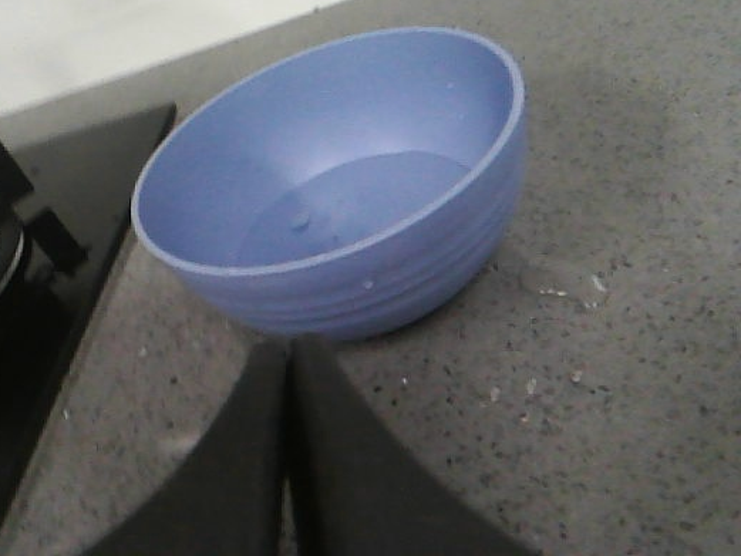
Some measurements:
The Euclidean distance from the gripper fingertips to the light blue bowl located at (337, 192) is 21 cm.
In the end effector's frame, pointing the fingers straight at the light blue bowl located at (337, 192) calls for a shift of 2 cm right and 4 cm down.
